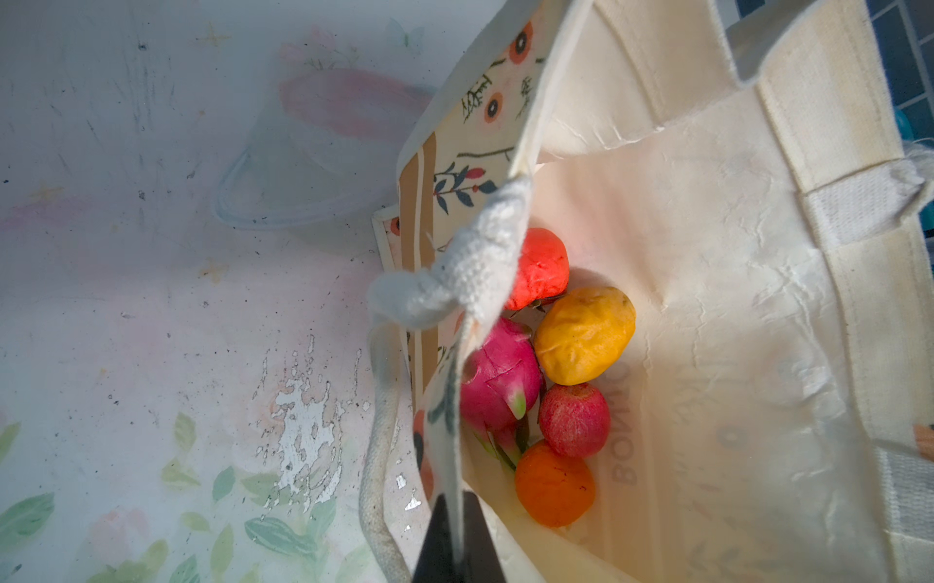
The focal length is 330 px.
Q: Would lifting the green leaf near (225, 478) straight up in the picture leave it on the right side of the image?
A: No
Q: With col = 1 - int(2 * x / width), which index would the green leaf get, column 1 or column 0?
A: Column 1
